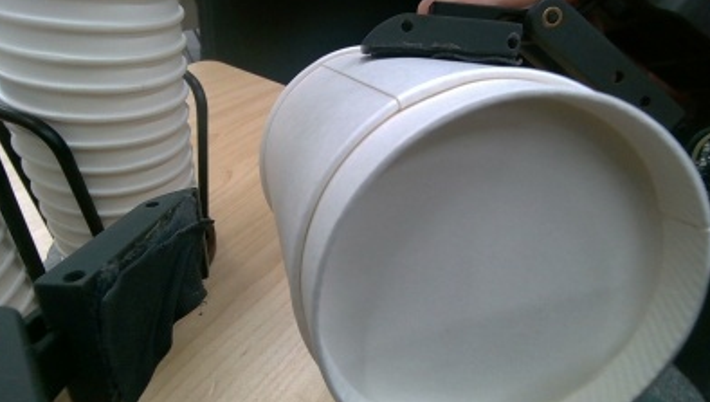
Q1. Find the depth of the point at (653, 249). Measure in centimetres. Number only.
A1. 8.2

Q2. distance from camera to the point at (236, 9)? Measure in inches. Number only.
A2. 48.9

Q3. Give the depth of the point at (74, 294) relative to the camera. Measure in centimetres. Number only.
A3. 5.8

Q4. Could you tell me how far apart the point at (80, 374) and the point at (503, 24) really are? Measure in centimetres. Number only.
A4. 11.4

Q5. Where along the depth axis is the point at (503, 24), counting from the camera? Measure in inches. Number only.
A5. 3.8

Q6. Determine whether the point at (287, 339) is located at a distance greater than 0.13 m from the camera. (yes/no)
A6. Yes

